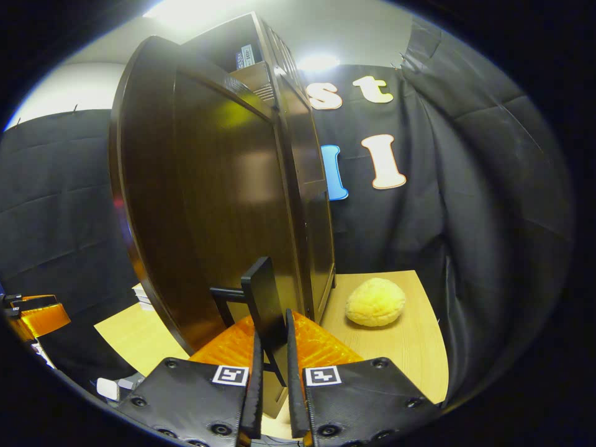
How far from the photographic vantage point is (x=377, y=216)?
0.773 meters

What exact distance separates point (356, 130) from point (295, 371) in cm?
91.2

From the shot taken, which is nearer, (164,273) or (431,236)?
(164,273)

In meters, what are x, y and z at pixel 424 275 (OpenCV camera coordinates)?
(0.553, 0.246, 0.705)

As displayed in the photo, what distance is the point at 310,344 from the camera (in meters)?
0.091

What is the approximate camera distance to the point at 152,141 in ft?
0.263

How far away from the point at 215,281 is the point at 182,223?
52 mm

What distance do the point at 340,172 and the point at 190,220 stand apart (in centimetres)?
78.7

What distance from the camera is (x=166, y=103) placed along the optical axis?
8.1 cm

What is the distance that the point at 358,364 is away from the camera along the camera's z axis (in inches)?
2.59

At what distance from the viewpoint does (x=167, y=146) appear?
9.1cm

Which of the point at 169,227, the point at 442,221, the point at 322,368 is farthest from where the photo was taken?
the point at 442,221

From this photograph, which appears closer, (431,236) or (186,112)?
(186,112)

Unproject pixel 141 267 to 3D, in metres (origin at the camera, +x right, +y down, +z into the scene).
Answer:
(-0.081, 0.026, 0.078)

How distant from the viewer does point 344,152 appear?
0.797 m

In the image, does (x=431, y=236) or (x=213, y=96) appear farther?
(x=431, y=236)

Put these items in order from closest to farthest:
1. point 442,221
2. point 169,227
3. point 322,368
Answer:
1. point 322,368
2. point 169,227
3. point 442,221

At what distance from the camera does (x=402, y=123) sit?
0.659 metres

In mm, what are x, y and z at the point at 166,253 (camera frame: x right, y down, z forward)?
(-73, 19, 92)

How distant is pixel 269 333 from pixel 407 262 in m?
0.804

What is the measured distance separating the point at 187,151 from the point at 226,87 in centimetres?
9.7

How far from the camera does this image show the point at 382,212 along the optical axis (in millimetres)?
763

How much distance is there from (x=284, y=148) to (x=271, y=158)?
0.049 meters
